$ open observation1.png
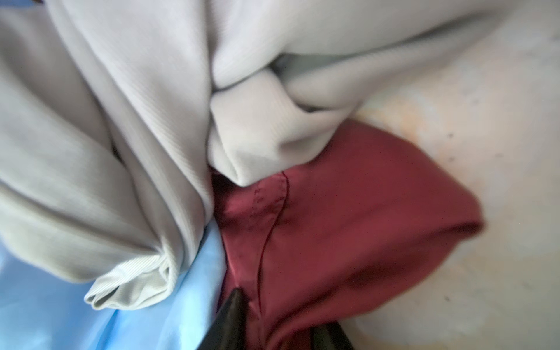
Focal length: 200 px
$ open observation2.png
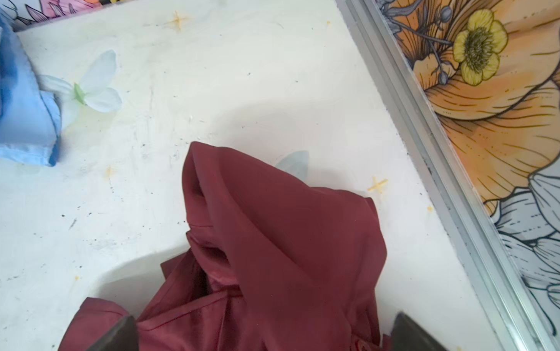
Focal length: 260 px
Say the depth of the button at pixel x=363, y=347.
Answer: 17.7 cm
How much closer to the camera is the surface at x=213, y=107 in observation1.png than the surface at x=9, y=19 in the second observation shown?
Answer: 25.6 cm
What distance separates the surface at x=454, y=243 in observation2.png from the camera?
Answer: 25.7 cm
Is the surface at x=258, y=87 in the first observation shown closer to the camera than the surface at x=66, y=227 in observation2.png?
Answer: yes
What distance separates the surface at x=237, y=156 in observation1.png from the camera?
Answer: 6.7 cm
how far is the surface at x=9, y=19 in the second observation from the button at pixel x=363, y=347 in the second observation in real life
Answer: 53.2 cm
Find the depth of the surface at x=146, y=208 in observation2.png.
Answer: 25.5 cm
